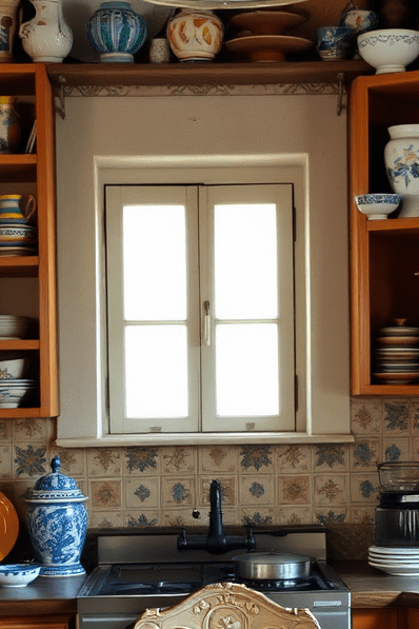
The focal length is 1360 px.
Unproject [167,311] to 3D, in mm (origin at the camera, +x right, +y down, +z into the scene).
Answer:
(-124, -7, 4089)

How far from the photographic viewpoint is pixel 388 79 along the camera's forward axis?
12.4 feet

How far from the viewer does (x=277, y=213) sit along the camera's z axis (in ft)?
13.4

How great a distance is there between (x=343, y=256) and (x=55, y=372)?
0.90 m

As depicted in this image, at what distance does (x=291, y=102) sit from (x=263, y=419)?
3.05 feet

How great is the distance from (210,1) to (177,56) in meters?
1.59

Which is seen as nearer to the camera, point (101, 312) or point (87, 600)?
point (87, 600)

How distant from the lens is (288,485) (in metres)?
4.02

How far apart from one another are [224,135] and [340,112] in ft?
1.12

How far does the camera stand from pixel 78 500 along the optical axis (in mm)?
3808

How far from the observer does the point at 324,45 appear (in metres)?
3.92

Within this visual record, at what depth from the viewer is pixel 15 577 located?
11.7 ft

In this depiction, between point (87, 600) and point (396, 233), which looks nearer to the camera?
point (87, 600)

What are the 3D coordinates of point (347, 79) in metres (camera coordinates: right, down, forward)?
(0.40, -0.67, 4.01)

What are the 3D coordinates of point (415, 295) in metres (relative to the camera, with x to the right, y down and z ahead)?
(0.62, -0.06, 4.09)

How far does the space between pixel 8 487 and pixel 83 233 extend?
78cm

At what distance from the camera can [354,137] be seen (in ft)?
12.8

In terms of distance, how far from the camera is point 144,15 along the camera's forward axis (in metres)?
4.06

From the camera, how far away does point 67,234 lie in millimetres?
4040

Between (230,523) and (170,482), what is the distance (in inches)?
8.5
